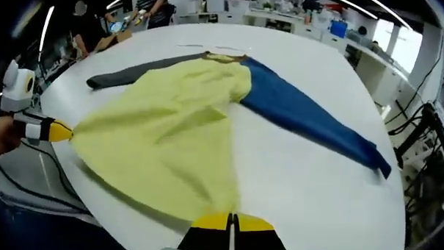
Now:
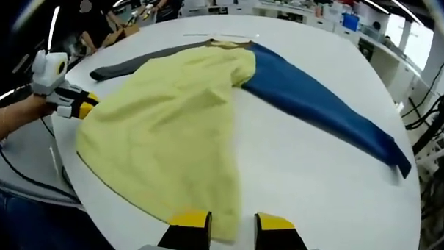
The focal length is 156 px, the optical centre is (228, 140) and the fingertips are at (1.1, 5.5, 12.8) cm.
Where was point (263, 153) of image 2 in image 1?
[261, 163]
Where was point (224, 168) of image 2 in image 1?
[225, 178]
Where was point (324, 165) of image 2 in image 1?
[314, 172]
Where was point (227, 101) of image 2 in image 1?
[226, 116]
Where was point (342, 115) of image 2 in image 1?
[329, 126]
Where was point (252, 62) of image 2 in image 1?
[248, 79]
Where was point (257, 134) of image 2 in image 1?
[255, 146]
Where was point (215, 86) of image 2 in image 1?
[215, 102]
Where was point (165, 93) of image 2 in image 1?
[168, 107]
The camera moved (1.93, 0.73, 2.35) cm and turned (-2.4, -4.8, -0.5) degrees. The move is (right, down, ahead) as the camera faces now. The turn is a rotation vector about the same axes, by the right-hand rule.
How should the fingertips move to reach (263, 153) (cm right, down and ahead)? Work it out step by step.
In image 1: (261, 163)
Lens distortion: small
With the camera's turn undone = (261, 163) rotated by (2.4, 4.8, 0.5) degrees = (275, 157)
Disparity in x = 275 - 263 = 12 px
Pixels from centre = 275 - 228 = 47 px
Depth = (focal length * move right - pixels from centre * move ahead) / disparity = (156 * 1.93 - 47 * 2.35) / 12 = (301.08 - 110.45) / 12 = 190.63 / 12 = 15.9 cm
Right of the camera = (x - centre x) * depth / focal length = (263 - 228) * 15.9 / 156 = 3.6 cm
Down from the camera = (y - centre y) * depth / focal length = (153 - 140) * 15.9 / 156 = 1.3 cm
Offset = (right, down, depth) - fingertips = (3.6, 1.3, 15.9) - (1.1, 5.5, 12.8) = (2.5, -4.2, 3.1) cm
Is that point where the fingertips would close? no
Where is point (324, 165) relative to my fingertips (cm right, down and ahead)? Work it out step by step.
In image 1: (314, 172)
Lens distortion: too large to triangulate
Estimated depth ~ 14.7 cm
Right of the camera ~ 10.6 cm
Down from the camera ~ 2.8 cm
Offset = (right, down, depth) - fingertips = (10.6, 2.8, 14.7) - (1.1, 5.5, 12.8) = (9.5, -2.7, 1.9) cm
Is that point where the fingertips would close? no
